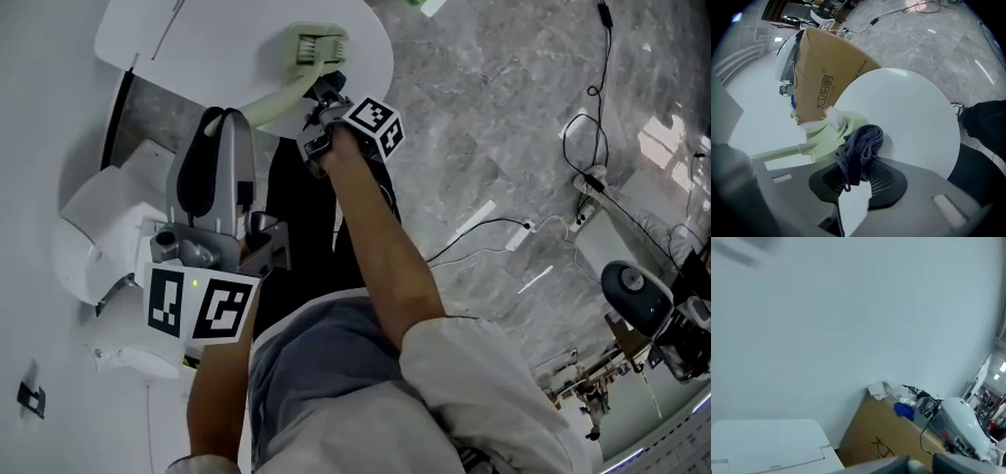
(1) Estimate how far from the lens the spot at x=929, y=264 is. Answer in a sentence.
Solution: It's about 65cm away.
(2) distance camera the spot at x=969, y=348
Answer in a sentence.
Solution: I'd say 155cm.
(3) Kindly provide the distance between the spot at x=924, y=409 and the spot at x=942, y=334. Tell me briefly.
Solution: Somewhere around 67cm.
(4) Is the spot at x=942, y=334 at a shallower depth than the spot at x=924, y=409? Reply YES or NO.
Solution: NO
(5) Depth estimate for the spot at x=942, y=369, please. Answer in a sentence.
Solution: It's about 135cm away.
